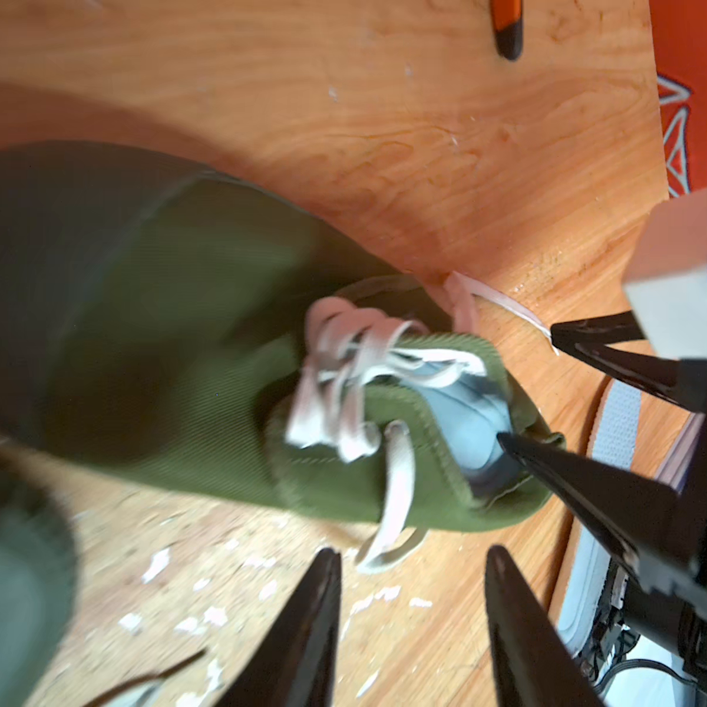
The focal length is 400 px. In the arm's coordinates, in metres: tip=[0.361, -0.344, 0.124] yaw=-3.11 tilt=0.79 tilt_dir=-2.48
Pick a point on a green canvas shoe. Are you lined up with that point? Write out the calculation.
Green canvas shoe: pixel (80, 261)
Where the gripper would land, going straight down: (263, 458)
Gap right in the image ~ -0.060 m
Gap up in the image ~ 0.070 m
Image right, in the arm's axes = (cos(yaw), sin(yaw)) = (cos(-3.11), sin(-3.11)) = (-1.000, -0.032)
Image up, in the arm's axes = (-sin(yaw), cos(yaw)) = (0.032, -1.000)
Move = gap right * image right + gap up * image up = -0.060 * (-1.000, -0.032) + 0.070 * (0.032, -1.000) = (0.062, -0.068) m
New position = tip + move = (0.361, -0.344) + (0.062, -0.068) = (0.423, -0.412) m
Distance to move = sqrt(0.062**2 + (-0.068)**2) = 0.092 m
Lined up (within 0.02 m)? 0.092 >= 0.02, so no
